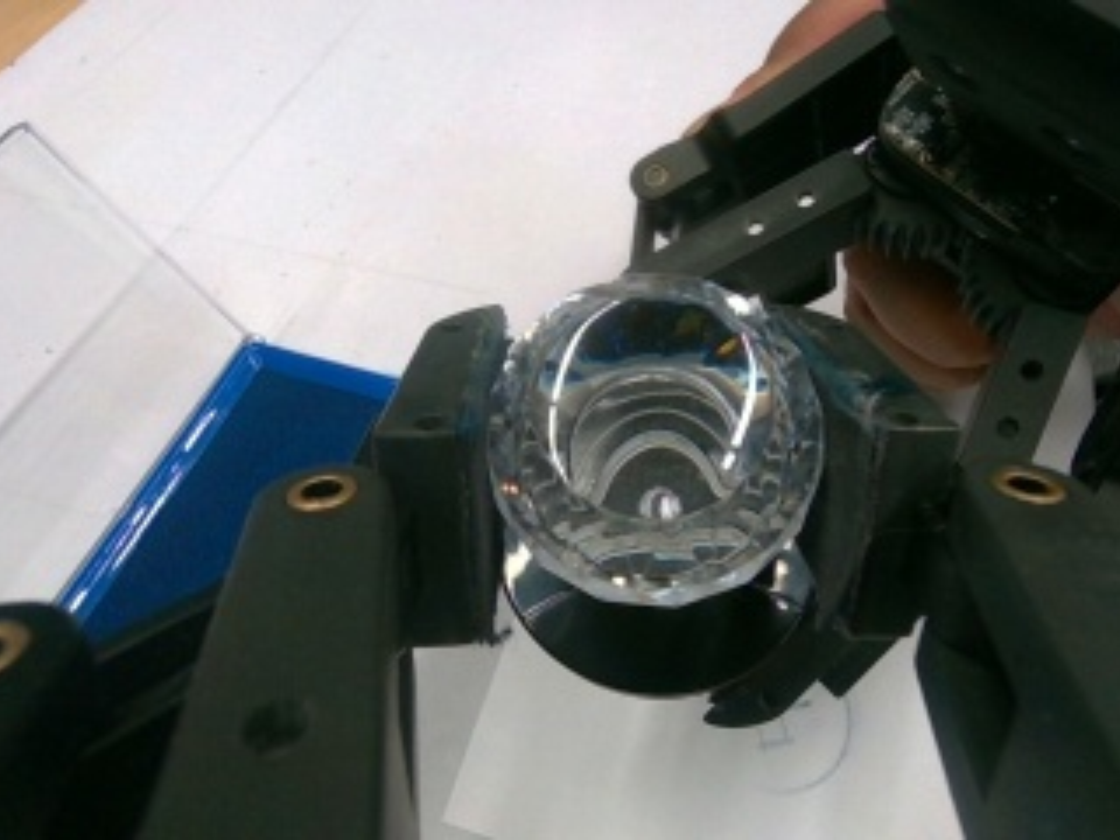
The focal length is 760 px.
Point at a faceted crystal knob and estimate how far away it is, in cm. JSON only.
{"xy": [652, 428], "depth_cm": 9.7}
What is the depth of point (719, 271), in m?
0.138
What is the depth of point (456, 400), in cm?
8.7
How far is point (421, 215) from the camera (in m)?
0.304
